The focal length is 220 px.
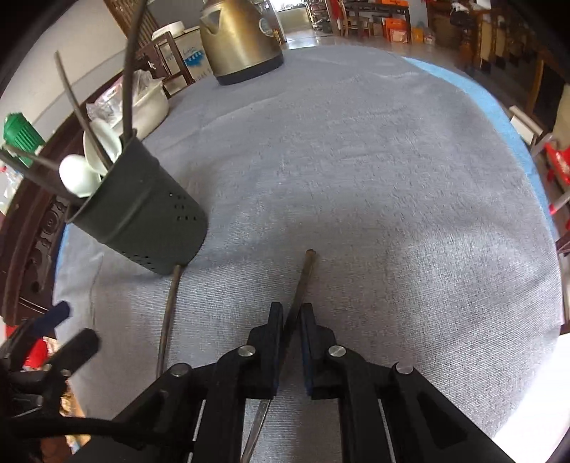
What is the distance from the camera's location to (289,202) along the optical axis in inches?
6.31

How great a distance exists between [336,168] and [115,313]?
249 millimetres

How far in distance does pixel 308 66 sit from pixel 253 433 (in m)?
0.489

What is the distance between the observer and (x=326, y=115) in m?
0.201

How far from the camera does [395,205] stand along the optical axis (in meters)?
0.137

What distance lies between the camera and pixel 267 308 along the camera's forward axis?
131 mm

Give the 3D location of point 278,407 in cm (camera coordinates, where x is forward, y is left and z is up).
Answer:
(10.3, 0.6, -9.1)

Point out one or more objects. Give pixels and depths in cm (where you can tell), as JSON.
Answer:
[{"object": "brass-coloured kettle", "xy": [242, 39]}, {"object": "dark perforated utensil holder", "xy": [143, 217], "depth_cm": 11.2}]

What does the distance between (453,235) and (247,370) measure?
0.143 metres

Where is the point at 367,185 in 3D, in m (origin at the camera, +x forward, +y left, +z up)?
(0.149, -0.058, 0.048)

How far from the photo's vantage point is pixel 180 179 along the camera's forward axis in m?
0.216

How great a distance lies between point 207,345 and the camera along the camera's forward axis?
0.129 meters

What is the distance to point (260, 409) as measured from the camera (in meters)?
0.104

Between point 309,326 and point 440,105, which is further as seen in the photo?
point 440,105

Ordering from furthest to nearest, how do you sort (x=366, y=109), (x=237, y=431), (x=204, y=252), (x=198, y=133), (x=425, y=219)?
(x=198, y=133)
(x=366, y=109)
(x=204, y=252)
(x=425, y=219)
(x=237, y=431)

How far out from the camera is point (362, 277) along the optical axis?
0.124 meters

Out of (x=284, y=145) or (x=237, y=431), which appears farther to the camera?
(x=284, y=145)

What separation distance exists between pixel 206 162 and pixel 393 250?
8.00 inches
